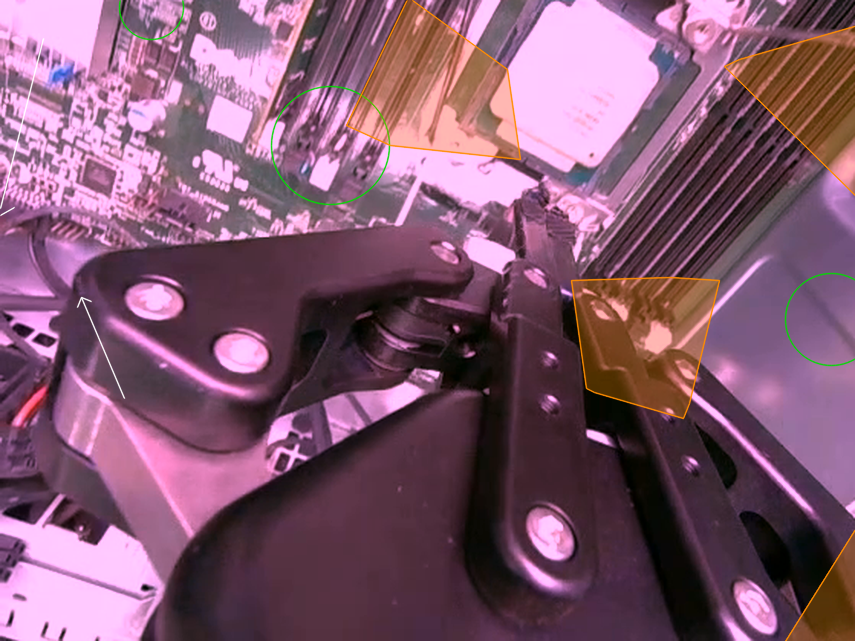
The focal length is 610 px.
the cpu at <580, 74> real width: 1.7 inches
